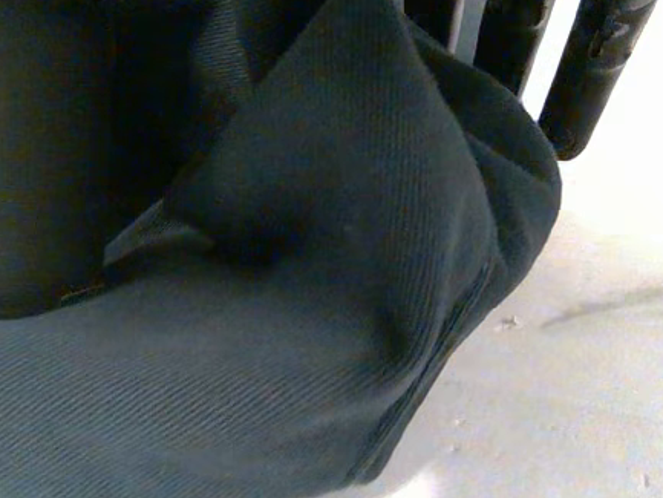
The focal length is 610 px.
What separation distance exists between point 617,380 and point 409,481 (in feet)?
0.152

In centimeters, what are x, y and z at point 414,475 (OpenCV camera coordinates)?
(1.4, 3.8, 10.2)

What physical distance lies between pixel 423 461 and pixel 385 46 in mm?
69

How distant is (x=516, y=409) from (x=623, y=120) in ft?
0.547

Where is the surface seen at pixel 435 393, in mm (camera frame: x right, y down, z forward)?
(20, 28, 118)

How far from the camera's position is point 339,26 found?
79 millimetres

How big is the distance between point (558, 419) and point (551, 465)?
11 mm

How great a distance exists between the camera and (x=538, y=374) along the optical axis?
0.119 m

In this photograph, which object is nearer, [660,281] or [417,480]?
[417,480]

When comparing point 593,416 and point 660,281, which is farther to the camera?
point 660,281

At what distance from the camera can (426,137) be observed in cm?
7.9

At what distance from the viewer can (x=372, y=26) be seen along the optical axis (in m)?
0.079

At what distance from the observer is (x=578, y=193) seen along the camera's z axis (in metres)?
0.185

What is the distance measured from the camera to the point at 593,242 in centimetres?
15.9

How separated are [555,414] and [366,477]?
0.037 m

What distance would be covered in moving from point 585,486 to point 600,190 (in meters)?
0.113

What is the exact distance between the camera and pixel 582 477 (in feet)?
0.320

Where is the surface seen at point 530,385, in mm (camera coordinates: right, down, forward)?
(39, 26, 117)

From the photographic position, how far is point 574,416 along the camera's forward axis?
0.109 m

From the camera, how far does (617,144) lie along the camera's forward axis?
21.4cm
